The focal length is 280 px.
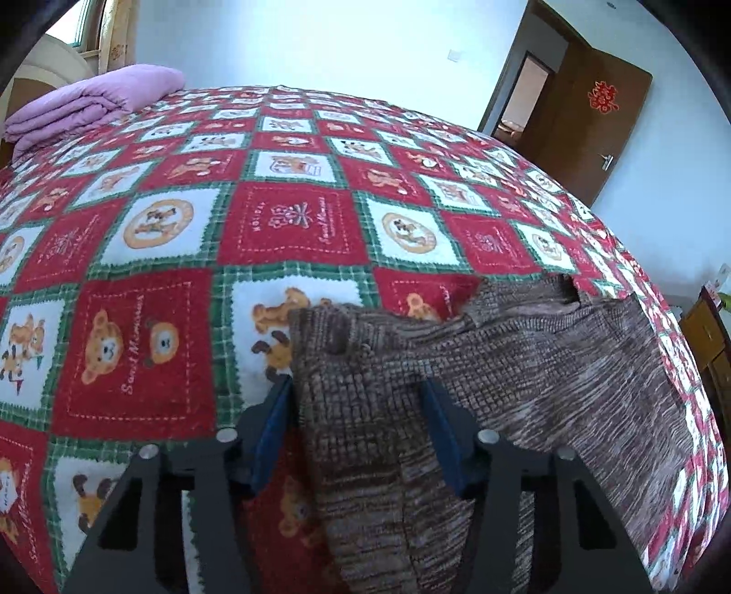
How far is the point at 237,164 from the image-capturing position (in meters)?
0.224

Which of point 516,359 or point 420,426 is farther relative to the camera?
point 516,359

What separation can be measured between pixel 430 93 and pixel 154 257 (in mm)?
2161

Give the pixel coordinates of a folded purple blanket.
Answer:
(92, 101)

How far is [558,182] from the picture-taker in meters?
1.871

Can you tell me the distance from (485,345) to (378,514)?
113 mm

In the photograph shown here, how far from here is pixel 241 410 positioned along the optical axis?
0.340ft

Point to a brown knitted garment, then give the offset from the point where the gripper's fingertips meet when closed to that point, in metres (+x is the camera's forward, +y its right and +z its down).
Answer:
(526,389), offset (0.008, 0.099, 0.011)

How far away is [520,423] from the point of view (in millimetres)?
124

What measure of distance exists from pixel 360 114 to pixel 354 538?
68.5 cm

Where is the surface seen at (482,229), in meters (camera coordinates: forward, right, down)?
(0.274, 0.136, -0.089)

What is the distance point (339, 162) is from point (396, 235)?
0.133m

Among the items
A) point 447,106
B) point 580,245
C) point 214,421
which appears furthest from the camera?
point 447,106

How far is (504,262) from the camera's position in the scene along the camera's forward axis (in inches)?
9.59

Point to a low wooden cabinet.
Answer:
(704, 329)

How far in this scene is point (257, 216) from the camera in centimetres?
17.9

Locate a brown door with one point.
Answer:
(590, 119)

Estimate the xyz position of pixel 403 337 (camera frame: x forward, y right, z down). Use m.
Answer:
(0.134, 0.022, 0.013)

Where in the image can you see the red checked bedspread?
(283,229)

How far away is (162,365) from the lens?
0.104 m

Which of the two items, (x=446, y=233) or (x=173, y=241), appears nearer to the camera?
(x=173, y=241)

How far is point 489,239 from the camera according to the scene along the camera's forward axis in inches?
10.43
